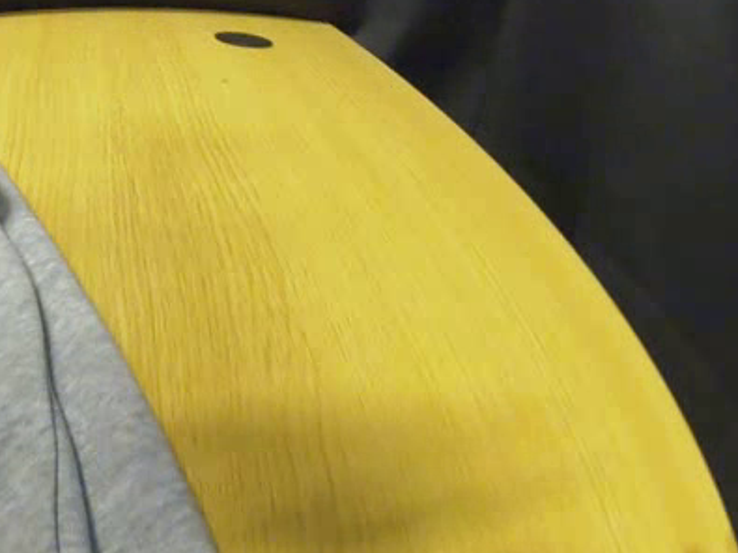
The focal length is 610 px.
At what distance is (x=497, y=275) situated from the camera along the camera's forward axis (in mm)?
312

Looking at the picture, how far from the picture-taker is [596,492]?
0.22 m

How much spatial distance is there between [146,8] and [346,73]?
259mm

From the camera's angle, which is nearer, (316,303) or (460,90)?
(316,303)

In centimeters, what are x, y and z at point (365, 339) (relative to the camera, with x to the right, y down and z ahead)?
(-0.2, 2.8, 24.0)

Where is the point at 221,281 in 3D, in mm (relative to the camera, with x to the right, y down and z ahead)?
(-59, 2, 240)

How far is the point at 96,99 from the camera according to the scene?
1.154 ft

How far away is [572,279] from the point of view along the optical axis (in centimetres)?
34.0

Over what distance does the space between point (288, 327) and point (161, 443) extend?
3.20 inches

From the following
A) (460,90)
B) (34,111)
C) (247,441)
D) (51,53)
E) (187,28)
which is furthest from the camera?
(460,90)

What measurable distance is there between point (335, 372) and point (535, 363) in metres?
0.10

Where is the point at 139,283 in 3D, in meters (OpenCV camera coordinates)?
(-0.089, 0.002, 0.224)

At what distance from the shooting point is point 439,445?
210 mm

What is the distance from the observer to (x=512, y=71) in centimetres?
74.6

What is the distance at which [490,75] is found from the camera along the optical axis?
2.532 feet

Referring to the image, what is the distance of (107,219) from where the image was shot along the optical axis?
0.823 ft

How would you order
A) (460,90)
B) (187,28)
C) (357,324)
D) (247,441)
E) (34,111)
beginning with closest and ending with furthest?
(247,441), (357,324), (34,111), (187,28), (460,90)

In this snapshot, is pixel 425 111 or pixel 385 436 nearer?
pixel 385 436

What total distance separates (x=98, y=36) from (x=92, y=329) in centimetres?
41.5

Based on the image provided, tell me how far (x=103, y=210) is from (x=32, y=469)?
0.15m

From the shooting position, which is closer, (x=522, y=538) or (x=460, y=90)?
(x=522, y=538)

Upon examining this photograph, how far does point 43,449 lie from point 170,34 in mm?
483

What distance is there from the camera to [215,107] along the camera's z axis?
378 millimetres
